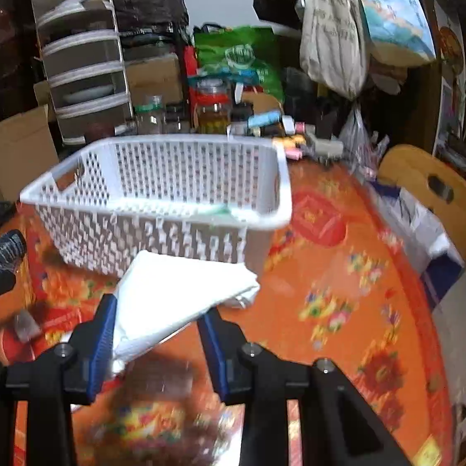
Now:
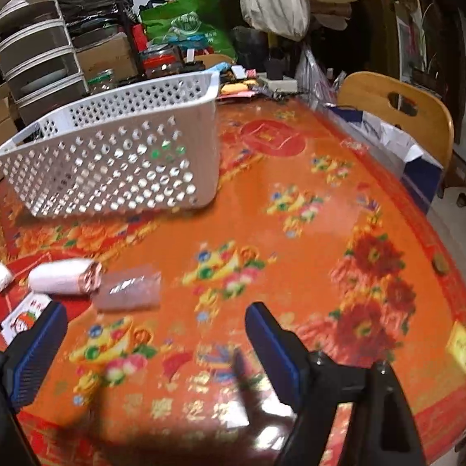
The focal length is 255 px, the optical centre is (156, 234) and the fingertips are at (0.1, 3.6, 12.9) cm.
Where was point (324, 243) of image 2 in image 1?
[342, 357]
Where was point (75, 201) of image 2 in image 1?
[114, 263]
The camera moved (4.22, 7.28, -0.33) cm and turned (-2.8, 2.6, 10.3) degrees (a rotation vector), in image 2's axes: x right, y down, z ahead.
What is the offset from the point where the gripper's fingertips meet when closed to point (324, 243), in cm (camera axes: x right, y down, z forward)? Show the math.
Match in image 1: (342, 357)
Lens distortion: too large to triangulate
Estimated depth ≈ 20.1 cm
Right of the camera ≈ 15.8 cm
Down from the camera ≈ 0.8 cm
From the fingertips = (right, down, depth) − fingertips = (15.8, 0.8, 20.1) − (0.1, 3.6, 12.9) = (15.7, -2.8, 7.2) cm
Between the fingers? no
